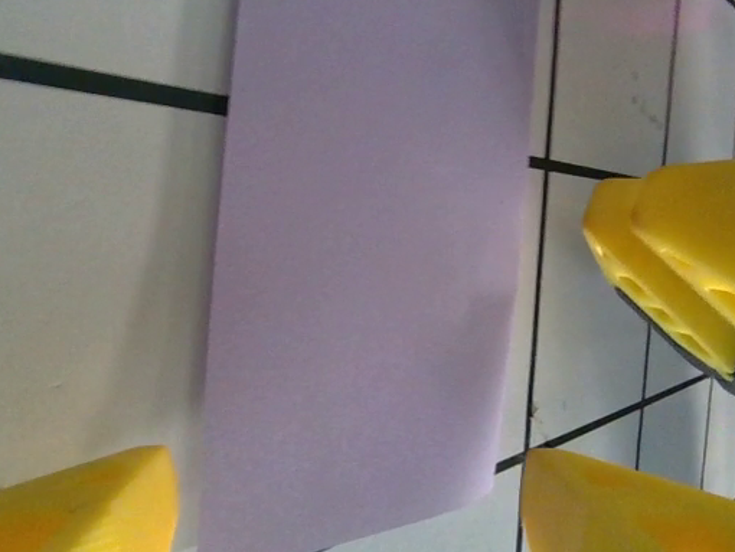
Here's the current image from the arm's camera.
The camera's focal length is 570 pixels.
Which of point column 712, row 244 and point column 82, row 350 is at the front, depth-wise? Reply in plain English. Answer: Should be point column 82, row 350.
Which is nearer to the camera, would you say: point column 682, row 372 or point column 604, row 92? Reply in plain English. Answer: Closer: point column 604, row 92
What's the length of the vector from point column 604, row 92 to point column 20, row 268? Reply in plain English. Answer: 204 millimeters
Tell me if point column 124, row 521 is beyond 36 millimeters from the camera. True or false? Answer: true
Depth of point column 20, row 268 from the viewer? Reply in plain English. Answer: Somewhere near 88 millimeters.
